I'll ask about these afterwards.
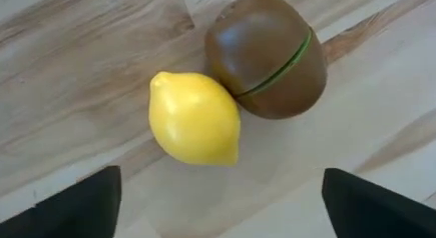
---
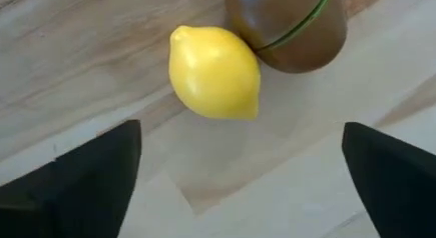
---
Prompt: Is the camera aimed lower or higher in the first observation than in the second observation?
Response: higher

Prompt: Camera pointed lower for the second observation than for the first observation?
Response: yes

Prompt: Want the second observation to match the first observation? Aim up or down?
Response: up

